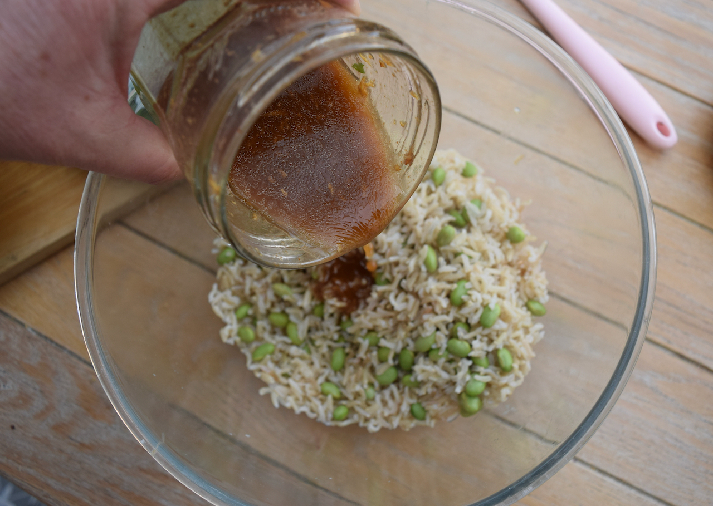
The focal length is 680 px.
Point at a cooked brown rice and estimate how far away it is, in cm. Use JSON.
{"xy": [400, 310], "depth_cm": 32.6}
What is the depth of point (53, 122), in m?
0.217
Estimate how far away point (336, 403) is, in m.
0.336
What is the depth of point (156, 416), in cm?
31.2
